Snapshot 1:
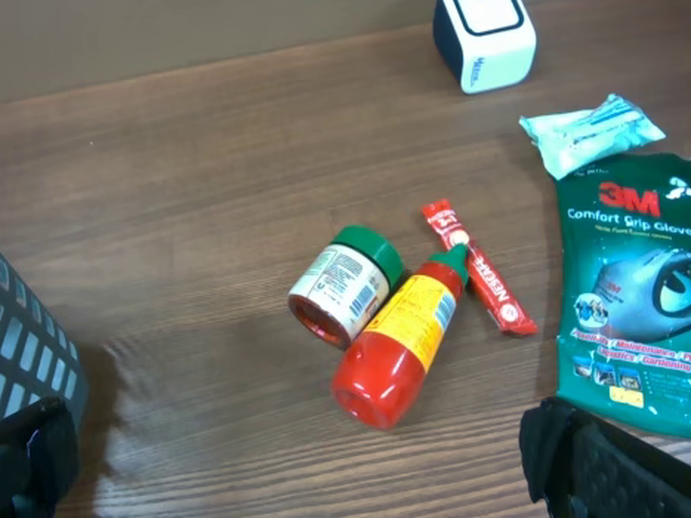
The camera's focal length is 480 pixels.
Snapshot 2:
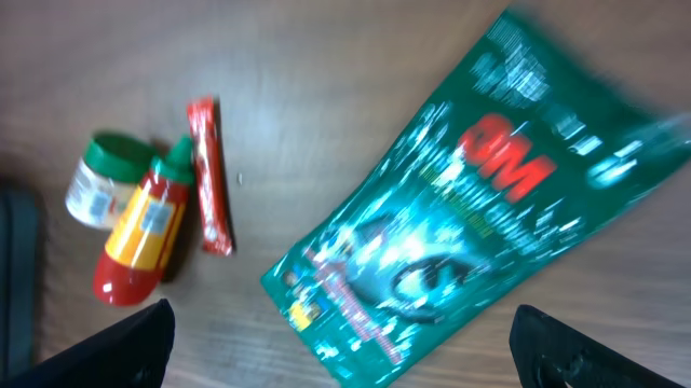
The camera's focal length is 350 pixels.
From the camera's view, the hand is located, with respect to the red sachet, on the right.
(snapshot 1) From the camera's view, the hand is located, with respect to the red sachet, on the left.
